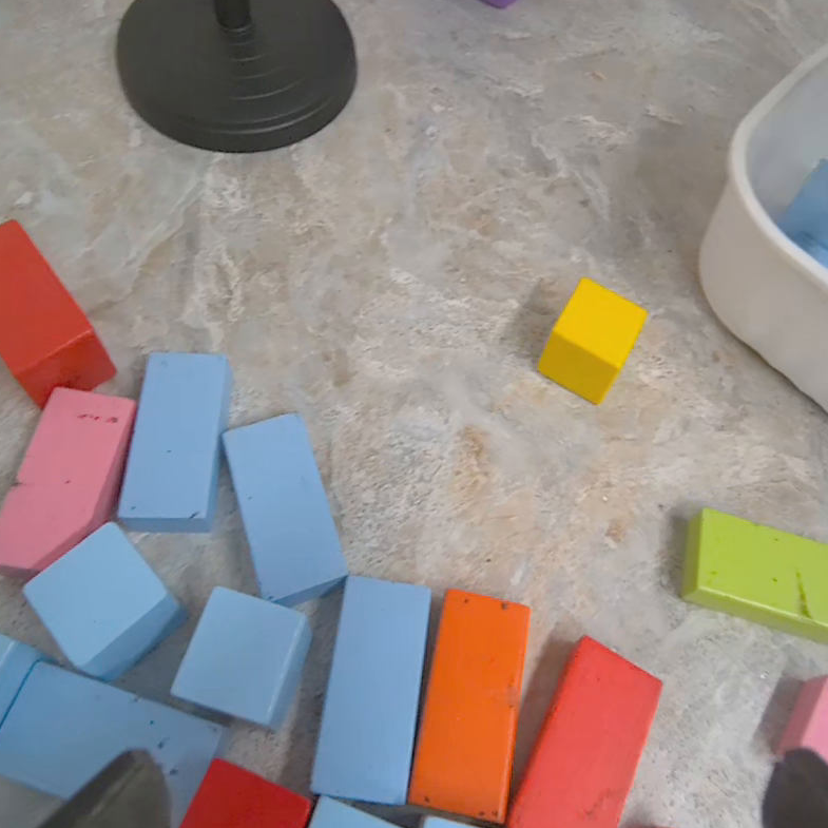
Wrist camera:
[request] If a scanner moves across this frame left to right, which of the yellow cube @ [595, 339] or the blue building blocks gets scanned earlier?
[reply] the blue building blocks
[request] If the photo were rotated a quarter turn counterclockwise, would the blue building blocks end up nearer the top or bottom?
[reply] bottom
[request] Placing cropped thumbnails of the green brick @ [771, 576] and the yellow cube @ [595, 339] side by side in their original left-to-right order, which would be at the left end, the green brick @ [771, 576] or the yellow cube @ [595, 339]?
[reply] the yellow cube
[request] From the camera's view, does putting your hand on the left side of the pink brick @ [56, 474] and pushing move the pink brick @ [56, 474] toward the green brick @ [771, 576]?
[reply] yes
